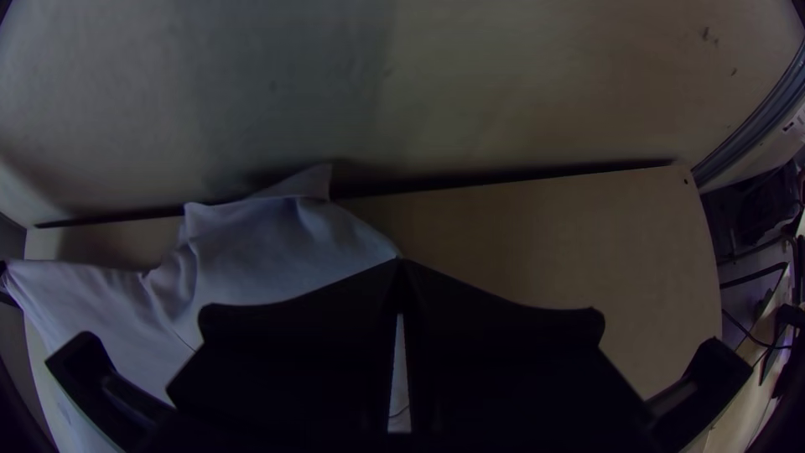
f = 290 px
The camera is 173 millimetres above the table.
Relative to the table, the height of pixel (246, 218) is 27 millimetres.
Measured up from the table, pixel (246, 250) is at 25 millimetres.
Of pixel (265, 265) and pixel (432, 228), pixel (432, 228) is lower.
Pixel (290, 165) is 29 millimetres above the table.
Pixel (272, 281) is 22 millimetres above the table.
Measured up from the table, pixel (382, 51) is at 99 millimetres.
